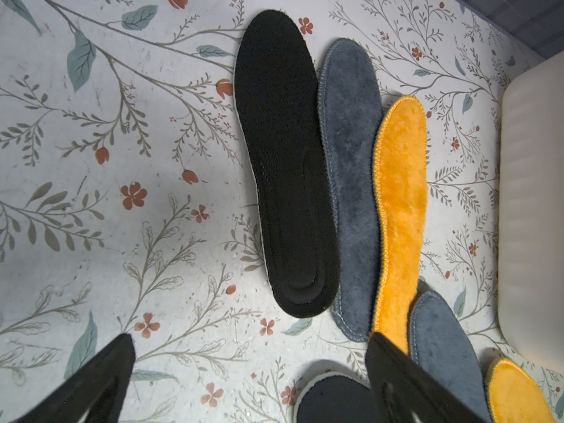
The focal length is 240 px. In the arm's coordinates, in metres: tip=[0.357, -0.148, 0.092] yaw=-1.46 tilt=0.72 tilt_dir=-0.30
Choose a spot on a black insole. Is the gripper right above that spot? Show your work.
Black insole: pixel (275, 78)
Spot straight below the gripper: (212, 307)
Error right in the picture ≈ 0.047 m
Error up in the picture ≈ 0.172 m
Picture right, in the arm's axes = (cos(yaw), sin(yaw)) = (cos(-1.46), sin(-1.46)) = (0.111, -0.994)
Picture up, in the arm's axes = (-sin(yaw), cos(yaw)) = (0.994, 0.111)
Move = error right × picture right + error up × picture up = 0.047 × (0.111, -0.994) + 0.172 × (0.994, 0.111) = (0.176, -0.028) m
New position = tip + move = (0.357, -0.148) + (0.176, -0.028) = (0.533, -0.176) m
Length of the move = √(0.176² + (-0.028)²) = 0.178 m
Lined up (within 0.02 m)? 0.178 ≥ 0.02, so no
